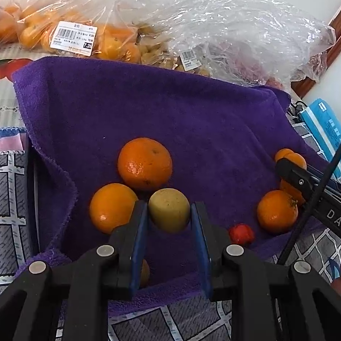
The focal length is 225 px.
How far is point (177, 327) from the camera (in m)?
0.122
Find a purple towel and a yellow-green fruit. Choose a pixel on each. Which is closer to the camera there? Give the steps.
Purple towel: at (173, 109), depth ≈ 25.3 cm
Yellow-green fruit: at (169, 210), depth ≈ 11.5 cm
Compare the depths: 11.5 < 25.3
Closer to the camera: yellow-green fruit
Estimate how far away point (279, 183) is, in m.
0.250
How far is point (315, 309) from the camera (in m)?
0.043
